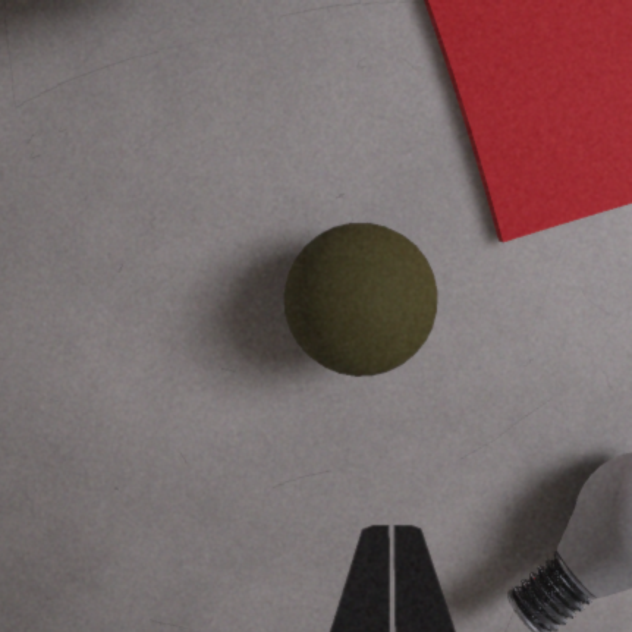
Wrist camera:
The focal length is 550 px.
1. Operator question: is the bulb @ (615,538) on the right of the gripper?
yes
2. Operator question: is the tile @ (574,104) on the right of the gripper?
yes
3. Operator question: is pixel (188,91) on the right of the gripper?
no
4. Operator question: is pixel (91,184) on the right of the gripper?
no
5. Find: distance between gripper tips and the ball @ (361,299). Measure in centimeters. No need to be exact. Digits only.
6
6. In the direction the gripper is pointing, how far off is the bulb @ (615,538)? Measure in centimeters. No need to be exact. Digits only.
6
